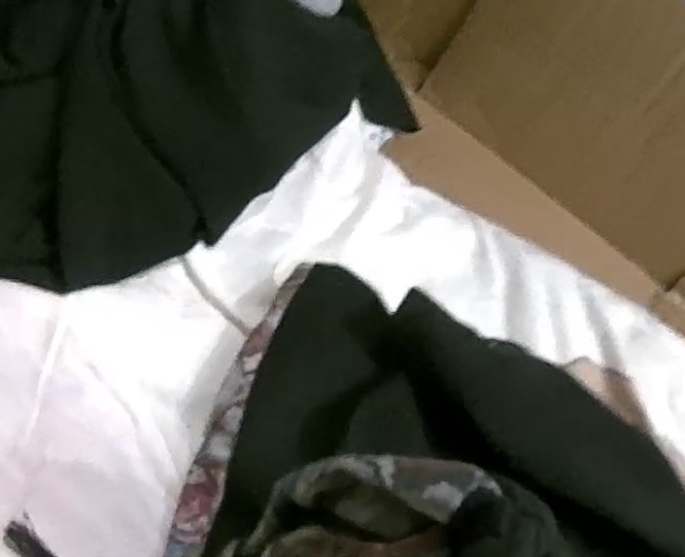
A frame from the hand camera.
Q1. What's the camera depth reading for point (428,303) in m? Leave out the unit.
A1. 0.334

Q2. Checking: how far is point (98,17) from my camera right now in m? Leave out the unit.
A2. 0.358

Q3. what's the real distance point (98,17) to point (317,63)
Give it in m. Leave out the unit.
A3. 0.128

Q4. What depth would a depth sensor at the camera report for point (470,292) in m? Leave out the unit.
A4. 0.456

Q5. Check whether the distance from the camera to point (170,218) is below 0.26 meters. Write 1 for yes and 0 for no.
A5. 0

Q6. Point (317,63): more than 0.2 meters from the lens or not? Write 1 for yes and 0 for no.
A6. 1

